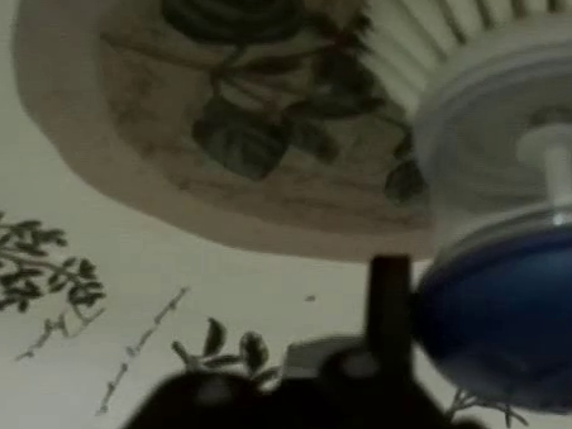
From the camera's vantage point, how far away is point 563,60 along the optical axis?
14.5 cm

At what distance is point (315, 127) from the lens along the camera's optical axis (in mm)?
216

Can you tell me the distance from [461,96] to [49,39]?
0.088 metres

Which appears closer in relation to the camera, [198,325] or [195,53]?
[195,53]

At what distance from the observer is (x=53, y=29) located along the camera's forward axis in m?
0.191

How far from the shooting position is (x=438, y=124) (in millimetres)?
157

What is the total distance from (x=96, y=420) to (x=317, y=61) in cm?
14.6

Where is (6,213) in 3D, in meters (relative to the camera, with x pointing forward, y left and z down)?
(0.248, 0.070, 0.000)

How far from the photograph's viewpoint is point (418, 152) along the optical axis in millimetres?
163

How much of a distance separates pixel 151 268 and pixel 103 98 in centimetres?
7.5

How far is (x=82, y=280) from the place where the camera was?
274 mm

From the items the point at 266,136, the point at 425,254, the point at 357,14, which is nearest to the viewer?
the point at 357,14

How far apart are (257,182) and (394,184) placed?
0.114ft

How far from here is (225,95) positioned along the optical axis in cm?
20.8

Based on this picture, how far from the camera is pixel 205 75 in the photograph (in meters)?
0.202

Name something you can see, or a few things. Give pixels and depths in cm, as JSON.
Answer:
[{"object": "salt shaker", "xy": [562, 152], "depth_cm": 14.6}]

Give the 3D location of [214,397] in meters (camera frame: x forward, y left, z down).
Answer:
(0.116, 0.008, 0.022)

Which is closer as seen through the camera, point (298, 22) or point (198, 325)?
point (298, 22)
